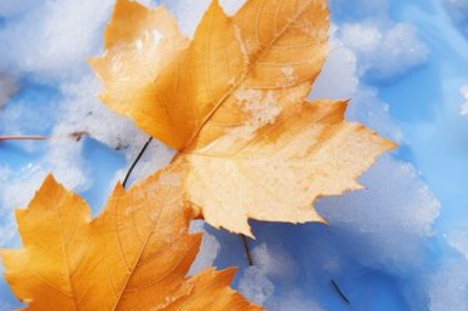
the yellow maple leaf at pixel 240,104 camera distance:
0.400 meters
